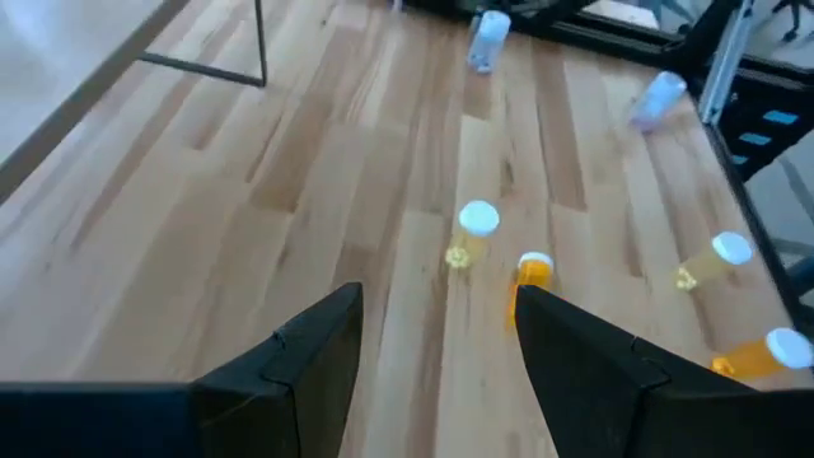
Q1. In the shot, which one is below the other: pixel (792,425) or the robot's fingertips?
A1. pixel (792,425)

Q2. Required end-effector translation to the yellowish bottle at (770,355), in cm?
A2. 22.5 to the right, then 11.2 down, then 12.8 forward

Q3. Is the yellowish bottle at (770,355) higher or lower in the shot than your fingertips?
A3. lower

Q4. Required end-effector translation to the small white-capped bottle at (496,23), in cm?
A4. 8.6 to the right, then 11.9 up, then 41.5 forward

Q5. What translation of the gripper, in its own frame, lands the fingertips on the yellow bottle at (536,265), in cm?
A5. 8.9 to the right, then 8.1 down, then 20.2 forward

